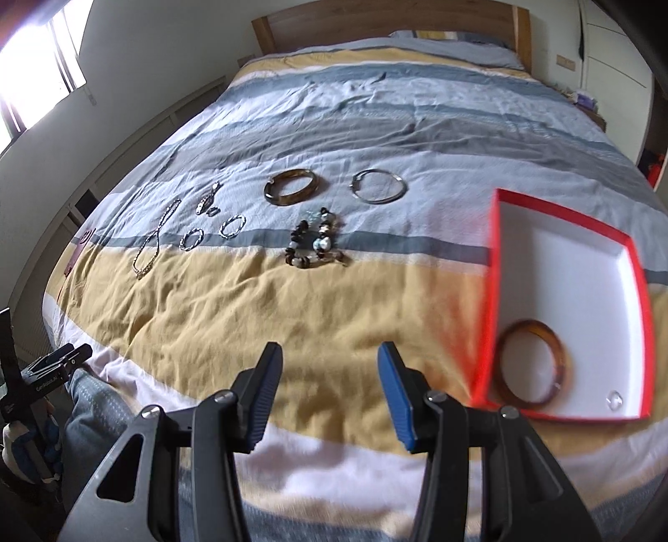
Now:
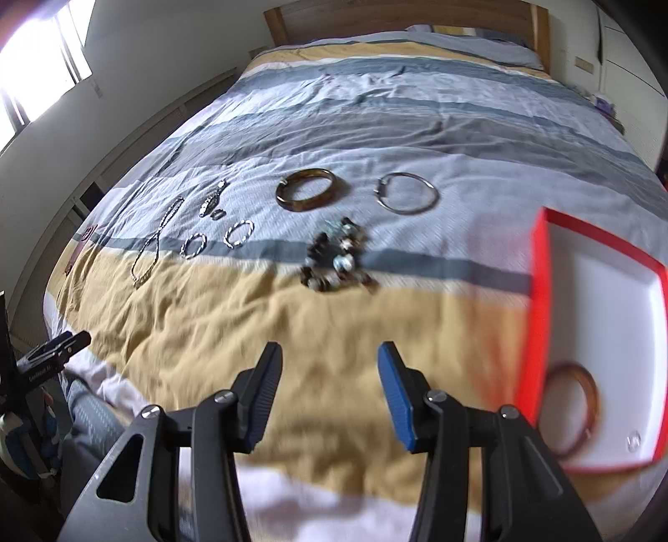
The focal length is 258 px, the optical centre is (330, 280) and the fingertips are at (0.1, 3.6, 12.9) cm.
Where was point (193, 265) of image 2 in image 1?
[192, 255]
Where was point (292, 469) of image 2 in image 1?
[278, 418]
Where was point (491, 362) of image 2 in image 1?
[451, 317]
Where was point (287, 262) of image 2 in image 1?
[274, 246]
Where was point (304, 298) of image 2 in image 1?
[288, 273]
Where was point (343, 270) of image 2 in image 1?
[321, 249]
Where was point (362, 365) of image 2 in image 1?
[337, 323]
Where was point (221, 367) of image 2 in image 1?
[218, 332]
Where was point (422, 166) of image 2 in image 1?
[393, 162]
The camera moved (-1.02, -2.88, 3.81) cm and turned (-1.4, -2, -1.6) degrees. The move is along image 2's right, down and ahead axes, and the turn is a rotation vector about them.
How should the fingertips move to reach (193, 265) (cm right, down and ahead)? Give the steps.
Match in image 1: (192, 255)
Lens distortion: too large to triangulate
Depth ≈ 27.0 cm
Right of the camera ≈ -16.0 cm
Down from the camera ≈ -1.8 cm
Offset = (right, down, depth) - fingertips = (-16.0, -1.8, 27.0) - (0.1, 3.6, 12.9) = (-16.1, -5.4, 14.1) cm
Between the fingers? no
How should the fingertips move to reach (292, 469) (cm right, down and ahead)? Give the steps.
Match in image 1: (278, 418)
Lens distortion: too large to triangulate
Depth ≈ 13.9 cm
Right of the camera ≈ -2.6 cm
Down from the camera ≈ 12.8 cm
Offset = (right, down, depth) - fingertips = (-2.6, 12.8, 13.9) - (0.1, 3.6, 12.9) = (-2.7, 9.2, 1.0) cm
Between the fingers? no
